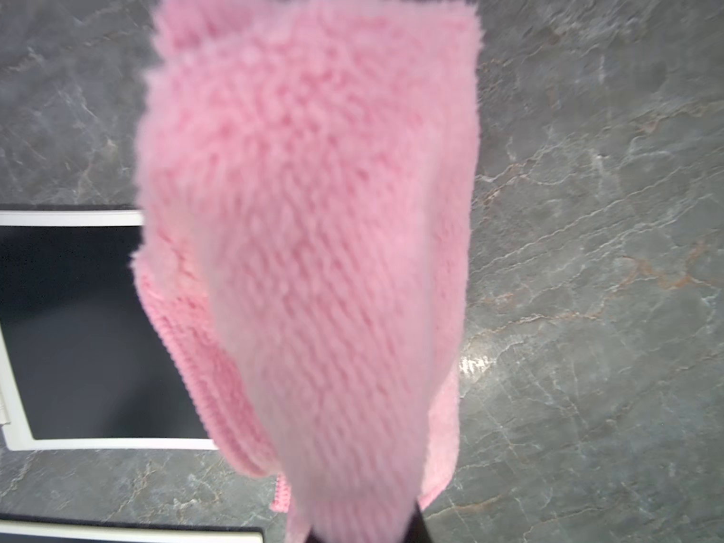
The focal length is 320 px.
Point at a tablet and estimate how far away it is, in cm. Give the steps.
Pixel: (84, 382)
Edge pixels: (37, 211), (111, 447)
Size in the image = √((111 − 37)² + (447 − 211)²) = 247 px
Physical size ≈ 15.3 cm
Distance = focal length × physical size / size in the image = 320 × 15.3 / 247 = 19.8 cm
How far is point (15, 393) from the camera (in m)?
0.219
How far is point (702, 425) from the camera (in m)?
0.201
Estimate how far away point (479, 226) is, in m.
0.183
